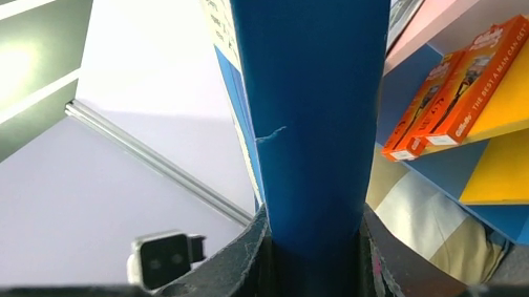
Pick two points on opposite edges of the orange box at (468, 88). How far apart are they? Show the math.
True size ≈ 18.5 cm
Edge pixels: (431, 143), (518, 16)
Size in the image = √((518 − 431)² + (143 − 16)²) = 154 px
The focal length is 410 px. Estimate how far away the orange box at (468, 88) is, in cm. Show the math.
Distance = focal length × true size ÷ size in the image = 410 × 18.5 ÷ 154 = 49.3 cm
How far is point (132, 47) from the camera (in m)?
0.908
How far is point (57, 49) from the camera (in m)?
2.664
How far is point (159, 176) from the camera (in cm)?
108.9
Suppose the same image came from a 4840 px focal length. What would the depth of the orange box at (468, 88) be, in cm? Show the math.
Distance = focal length × true size ÷ size in the image = 4840 × 18.5 ÷ 154 = 581.4 cm
